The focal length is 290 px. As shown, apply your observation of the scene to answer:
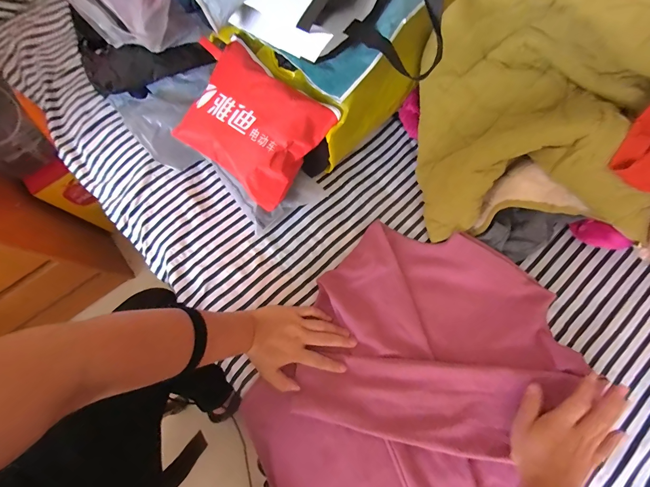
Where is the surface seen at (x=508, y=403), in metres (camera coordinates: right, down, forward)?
(0.267, 0.232, 0.424)

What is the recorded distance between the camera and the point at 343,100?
45.6 centimetres

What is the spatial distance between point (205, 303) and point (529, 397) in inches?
20.35

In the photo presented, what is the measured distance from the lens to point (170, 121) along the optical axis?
550mm

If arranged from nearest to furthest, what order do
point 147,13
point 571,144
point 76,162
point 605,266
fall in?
point 571,144 < point 147,13 < point 605,266 < point 76,162

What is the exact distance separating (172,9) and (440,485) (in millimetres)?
796

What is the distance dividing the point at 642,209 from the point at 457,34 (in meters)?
0.382

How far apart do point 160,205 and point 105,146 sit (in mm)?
191

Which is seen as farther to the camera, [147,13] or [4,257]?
[4,257]

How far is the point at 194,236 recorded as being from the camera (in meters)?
0.536

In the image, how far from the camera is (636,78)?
390 mm

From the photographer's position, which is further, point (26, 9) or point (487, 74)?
point (26, 9)

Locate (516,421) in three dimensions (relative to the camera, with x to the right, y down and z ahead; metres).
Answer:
(0.267, 0.249, 0.408)

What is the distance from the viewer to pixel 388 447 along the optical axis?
1.372 feet

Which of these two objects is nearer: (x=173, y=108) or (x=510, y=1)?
(x=510, y=1)

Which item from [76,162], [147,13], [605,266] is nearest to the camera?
[147,13]

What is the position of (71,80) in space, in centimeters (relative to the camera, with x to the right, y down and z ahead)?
(-54.2, -35.0, 62.6)

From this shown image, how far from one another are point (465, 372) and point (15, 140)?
1.076 m

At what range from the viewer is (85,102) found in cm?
61.1

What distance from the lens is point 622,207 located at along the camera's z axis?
1.365ft

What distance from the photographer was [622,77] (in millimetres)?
393

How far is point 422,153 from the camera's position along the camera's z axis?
21.02 inches

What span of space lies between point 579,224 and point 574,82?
0.731ft
